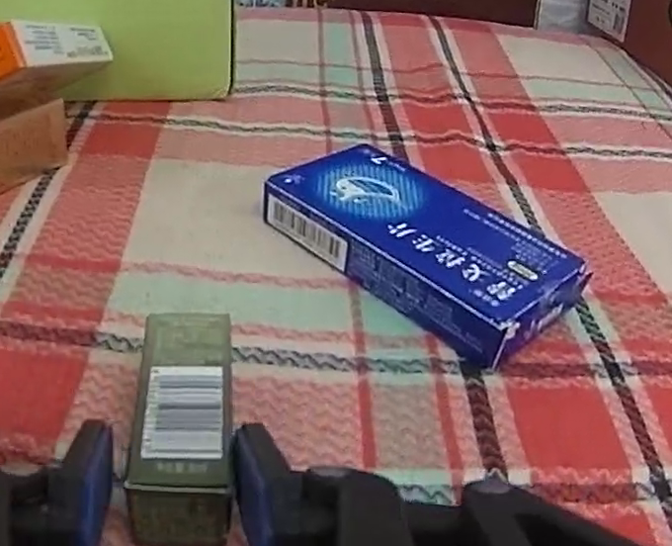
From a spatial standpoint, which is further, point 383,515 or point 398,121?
point 398,121

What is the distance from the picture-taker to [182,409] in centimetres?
14.0

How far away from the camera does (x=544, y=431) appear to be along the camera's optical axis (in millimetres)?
196

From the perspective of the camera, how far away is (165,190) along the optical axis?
0.283 meters

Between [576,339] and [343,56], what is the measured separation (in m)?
0.259

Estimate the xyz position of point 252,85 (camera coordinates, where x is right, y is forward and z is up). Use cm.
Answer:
(-4.3, 38.4, 10.0)

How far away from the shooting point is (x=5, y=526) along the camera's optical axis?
2.90 inches

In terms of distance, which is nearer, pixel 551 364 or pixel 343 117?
pixel 551 364

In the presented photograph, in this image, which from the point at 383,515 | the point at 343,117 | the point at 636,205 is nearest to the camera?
the point at 383,515

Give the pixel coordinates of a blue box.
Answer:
(426,252)

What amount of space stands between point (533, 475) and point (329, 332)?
0.076 meters

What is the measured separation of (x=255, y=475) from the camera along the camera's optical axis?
0.111 meters

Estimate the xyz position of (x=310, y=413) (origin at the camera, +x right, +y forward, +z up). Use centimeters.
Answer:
(-0.6, 19.2, -3.7)

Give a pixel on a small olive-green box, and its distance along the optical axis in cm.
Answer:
[181,401], 14.2 cm

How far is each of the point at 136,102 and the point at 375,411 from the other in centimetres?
22.7

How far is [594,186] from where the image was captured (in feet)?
1.084

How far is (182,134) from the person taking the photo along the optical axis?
0.326 metres

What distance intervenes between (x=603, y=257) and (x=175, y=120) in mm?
204

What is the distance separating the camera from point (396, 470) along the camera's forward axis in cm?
17.8
